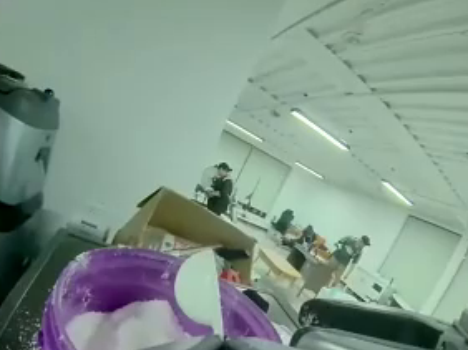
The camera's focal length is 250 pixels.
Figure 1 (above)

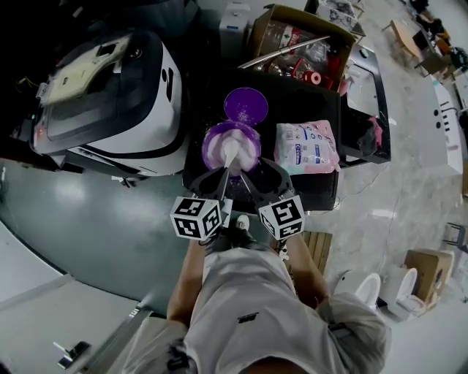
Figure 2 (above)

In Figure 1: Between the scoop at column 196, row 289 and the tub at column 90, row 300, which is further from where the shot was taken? the tub
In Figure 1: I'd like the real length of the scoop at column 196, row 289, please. 4 cm
